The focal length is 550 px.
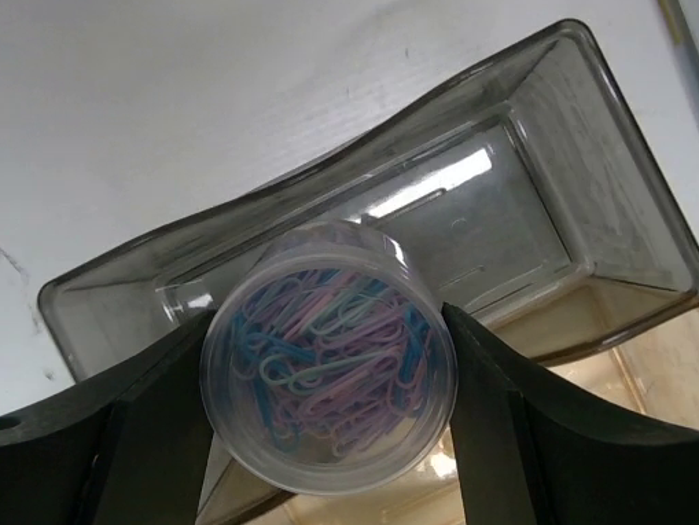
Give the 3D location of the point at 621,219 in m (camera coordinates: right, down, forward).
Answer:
(0.078, -0.012, 0.155)

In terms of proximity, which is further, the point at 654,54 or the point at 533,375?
the point at 654,54

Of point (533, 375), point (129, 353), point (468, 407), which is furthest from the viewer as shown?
point (129, 353)

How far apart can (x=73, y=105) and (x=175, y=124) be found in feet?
0.127

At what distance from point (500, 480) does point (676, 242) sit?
0.082 meters

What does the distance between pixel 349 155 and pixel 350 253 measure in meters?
0.049

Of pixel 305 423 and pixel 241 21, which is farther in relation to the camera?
pixel 241 21

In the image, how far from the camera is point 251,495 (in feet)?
0.483

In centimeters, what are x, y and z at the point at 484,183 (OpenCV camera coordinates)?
(5.0, -2.9, 20.0)

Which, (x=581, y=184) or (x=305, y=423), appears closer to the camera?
(x=305, y=423)

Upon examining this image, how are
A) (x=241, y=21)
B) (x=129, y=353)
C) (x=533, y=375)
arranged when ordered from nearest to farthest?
(x=533, y=375), (x=129, y=353), (x=241, y=21)

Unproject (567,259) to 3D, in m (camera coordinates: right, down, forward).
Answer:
(0.081, -0.001, 0.200)

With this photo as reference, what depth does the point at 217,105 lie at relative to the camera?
0.201 m

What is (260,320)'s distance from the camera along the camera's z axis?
0.406 feet

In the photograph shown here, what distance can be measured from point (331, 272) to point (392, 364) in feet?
0.087

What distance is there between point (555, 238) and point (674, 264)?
63 mm

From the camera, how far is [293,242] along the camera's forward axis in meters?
0.145

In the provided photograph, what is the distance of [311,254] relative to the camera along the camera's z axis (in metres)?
0.121

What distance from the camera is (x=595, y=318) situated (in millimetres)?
161

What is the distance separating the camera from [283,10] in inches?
7.77

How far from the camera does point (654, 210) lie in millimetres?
136

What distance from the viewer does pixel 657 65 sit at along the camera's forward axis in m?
0.201
